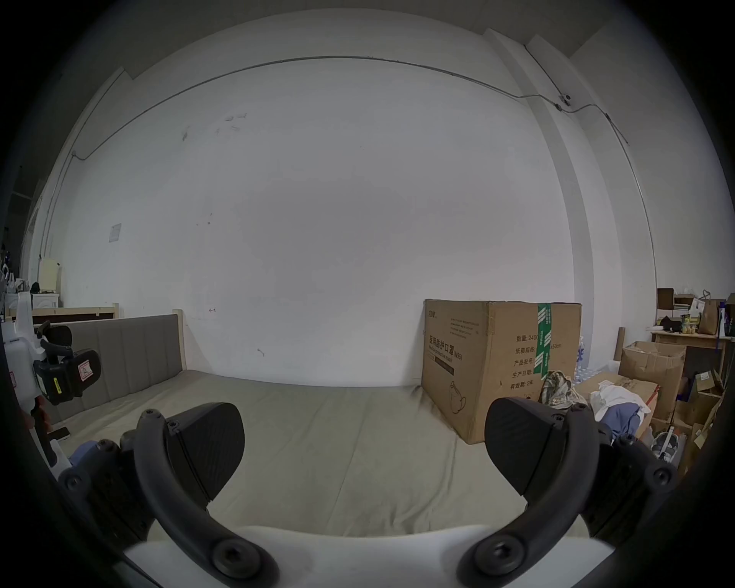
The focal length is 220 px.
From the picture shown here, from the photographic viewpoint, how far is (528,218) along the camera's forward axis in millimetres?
1269

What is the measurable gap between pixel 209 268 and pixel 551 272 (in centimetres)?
240.6

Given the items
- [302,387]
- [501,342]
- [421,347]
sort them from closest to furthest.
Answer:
[501,342], [302,387], [421,347]

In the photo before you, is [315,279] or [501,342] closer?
[501,342]

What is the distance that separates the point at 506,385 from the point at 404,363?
25.87 inches

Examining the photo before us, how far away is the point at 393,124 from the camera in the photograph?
120.4 centimetres

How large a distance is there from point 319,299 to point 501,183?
148.8 centimetres

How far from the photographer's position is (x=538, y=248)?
1.272 m

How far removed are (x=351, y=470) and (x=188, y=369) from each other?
4.102ft

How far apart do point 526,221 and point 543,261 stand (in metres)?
0.324

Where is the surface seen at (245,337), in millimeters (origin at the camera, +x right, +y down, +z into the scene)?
(-711, 247, 1125)

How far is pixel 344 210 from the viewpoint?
117.6cm

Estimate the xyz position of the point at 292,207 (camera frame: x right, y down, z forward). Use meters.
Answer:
(-0.440, -0.509, 1.154)

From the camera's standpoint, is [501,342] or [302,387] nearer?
[501,342]

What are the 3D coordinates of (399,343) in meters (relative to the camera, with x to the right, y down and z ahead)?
(0.180, 0.272, 1.189)

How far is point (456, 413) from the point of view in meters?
0.725

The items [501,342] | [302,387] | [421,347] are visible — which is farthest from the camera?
[421,347]

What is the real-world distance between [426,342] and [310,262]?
2.566 feet

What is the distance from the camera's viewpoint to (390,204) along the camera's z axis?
1196 mm

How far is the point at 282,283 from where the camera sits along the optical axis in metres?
1.146

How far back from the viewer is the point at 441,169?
1.221 meters

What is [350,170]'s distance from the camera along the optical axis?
1.182 meters
